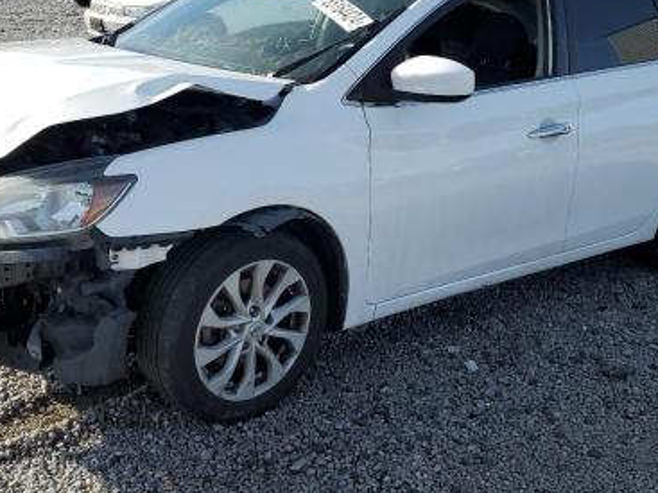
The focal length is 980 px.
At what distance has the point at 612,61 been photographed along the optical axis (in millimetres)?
4632

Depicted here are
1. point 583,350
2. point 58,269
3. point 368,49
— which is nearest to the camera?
point 58,269

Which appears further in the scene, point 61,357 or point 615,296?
point 615,296

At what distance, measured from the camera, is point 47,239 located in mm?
2988

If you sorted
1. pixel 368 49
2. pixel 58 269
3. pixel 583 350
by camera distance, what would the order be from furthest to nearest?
pixel 583 350, pixel 368 49, pixel 58 269

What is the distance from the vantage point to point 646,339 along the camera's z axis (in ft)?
14.8

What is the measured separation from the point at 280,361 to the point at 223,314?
12.9 inches

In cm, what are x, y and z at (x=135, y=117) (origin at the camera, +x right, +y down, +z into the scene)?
(-70, -47, 350)

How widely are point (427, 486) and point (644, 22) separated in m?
2.84

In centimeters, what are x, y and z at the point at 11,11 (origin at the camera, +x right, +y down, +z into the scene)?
(-586, -433, 1765)

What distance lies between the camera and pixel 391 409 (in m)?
3.72

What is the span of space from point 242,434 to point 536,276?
2296 mm

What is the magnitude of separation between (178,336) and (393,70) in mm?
1263

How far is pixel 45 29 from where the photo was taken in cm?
1525

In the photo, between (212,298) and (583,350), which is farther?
(583,350)

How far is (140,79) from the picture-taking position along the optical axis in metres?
3.34

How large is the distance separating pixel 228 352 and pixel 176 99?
0.92 m

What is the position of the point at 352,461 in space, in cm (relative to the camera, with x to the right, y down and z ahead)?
(8, 73, 336)

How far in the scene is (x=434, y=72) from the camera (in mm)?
3516

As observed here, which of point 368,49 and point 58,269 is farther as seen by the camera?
point 368,49

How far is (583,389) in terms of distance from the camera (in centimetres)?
399

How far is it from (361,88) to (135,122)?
0.84 meters

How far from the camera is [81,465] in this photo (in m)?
3.23
